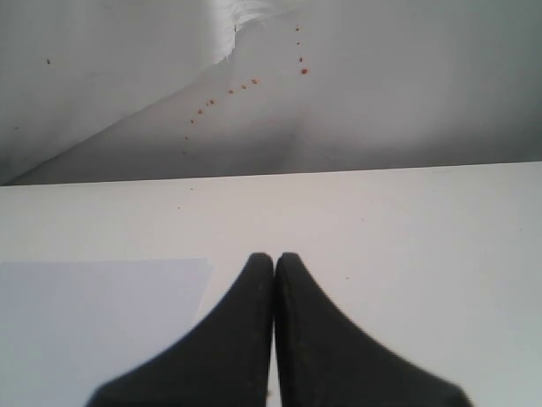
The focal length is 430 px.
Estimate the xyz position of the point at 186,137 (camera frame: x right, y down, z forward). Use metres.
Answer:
(-0.144, -0.113, 0.736)

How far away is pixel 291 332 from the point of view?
0.08 meters

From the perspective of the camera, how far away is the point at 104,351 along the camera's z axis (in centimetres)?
44.0

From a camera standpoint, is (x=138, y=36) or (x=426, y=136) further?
(x=426, y=136)

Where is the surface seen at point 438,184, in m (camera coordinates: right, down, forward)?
(0.230, -0.027, 0.603)

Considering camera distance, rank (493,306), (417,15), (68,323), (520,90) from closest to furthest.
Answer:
(493,306) → (68,323) → (417,15) → (520,90)

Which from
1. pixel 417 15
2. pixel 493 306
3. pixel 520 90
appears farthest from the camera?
pixel 520 90

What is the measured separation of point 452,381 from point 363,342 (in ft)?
1.14

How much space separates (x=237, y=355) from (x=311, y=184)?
57.9 centimetres

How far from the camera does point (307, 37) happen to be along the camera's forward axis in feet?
1.98

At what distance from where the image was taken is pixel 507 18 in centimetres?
55.6

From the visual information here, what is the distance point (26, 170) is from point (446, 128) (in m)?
0.75

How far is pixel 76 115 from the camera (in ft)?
2.41

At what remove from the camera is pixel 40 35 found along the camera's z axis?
65.2 centimetres

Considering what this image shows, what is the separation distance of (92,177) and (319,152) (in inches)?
17.00

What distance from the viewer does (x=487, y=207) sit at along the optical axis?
548mm

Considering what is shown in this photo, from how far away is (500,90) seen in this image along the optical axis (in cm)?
61.8

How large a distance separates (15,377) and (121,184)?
347 millimetres

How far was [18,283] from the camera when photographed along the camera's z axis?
1.772 feet

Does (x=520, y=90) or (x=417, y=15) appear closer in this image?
(x=417, y=15)

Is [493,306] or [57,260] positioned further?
[57,260]

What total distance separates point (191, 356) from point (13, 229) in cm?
68.1

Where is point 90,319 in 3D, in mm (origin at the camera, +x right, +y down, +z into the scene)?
(-195, 125, 478)
